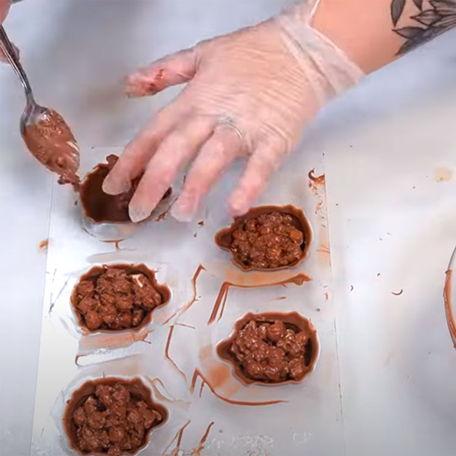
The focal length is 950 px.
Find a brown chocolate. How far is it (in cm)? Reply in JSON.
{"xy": [272, 348], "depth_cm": 74.3}
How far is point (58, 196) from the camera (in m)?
0.822
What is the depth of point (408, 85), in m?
0.856
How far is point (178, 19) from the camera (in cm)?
90.4
